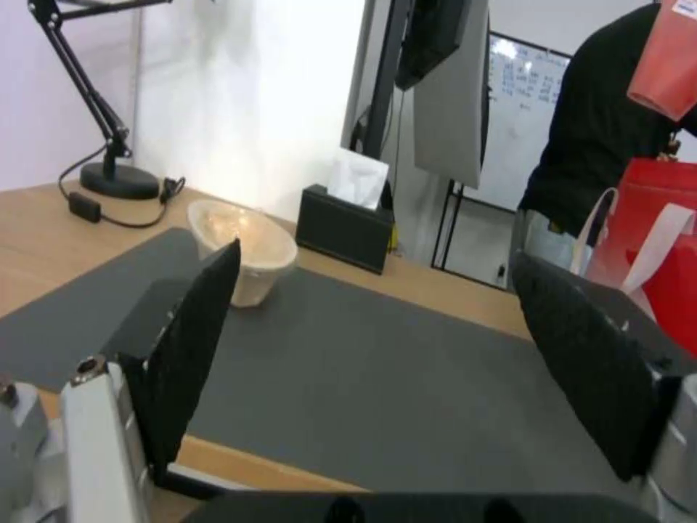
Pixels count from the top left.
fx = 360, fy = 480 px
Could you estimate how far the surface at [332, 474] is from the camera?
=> 0.292m
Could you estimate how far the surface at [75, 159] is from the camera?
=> 0.894m
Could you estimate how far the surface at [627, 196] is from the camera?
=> 0.470m
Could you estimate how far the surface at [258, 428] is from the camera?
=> 0.313m
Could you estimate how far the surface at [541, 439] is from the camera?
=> 0.413m
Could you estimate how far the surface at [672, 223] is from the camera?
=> 0.405m
